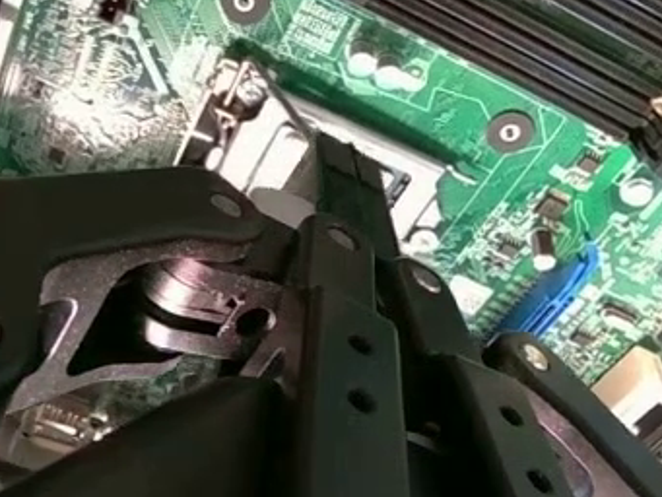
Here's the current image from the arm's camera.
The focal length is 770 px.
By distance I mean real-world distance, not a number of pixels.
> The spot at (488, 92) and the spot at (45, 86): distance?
About 11.5 centimetres.
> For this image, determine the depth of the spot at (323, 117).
About 19.5 centimetres.
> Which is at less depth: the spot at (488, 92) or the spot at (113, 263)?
The spot at (113, 263).
